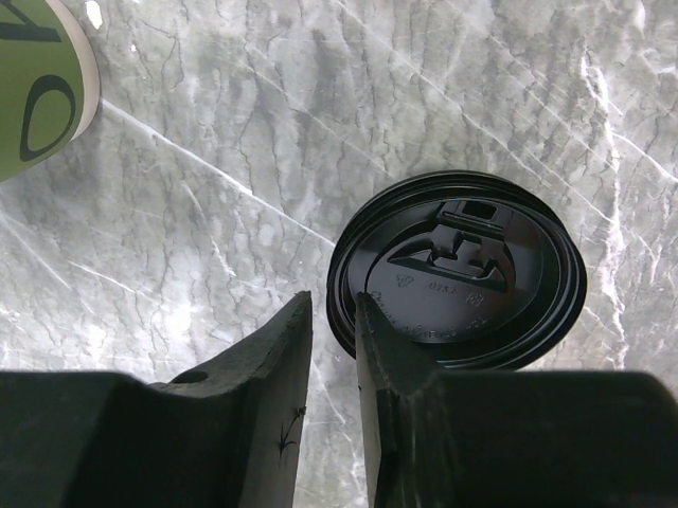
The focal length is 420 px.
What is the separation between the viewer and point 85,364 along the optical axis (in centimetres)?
21.8

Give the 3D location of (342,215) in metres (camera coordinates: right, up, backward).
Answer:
(-0.002, 0.015, -0.173)

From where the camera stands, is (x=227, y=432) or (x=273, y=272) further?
(x=273, y=272)

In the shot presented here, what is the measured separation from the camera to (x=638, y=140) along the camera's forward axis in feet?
0.504

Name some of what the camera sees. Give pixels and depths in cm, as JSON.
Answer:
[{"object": "black lid", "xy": [456, 270], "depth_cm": 16.2}]

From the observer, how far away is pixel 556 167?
0.159 m

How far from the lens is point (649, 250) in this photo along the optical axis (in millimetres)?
174

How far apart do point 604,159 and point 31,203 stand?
0.768 feet

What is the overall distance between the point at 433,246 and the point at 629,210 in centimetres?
8.3

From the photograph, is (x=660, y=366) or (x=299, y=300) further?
(x=660, y=366)

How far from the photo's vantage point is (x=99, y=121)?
0.159 m

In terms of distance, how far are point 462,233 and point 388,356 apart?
7.9 centimetres

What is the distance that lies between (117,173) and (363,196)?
0.101 m

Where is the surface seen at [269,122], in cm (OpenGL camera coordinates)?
(-2.9, 4.9, -15.6)

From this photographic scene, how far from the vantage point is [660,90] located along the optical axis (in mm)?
145

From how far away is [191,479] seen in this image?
0.173ft

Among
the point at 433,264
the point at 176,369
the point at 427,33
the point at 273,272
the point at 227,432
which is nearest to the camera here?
the point at 227,432

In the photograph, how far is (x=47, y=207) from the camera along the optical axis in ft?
0.580
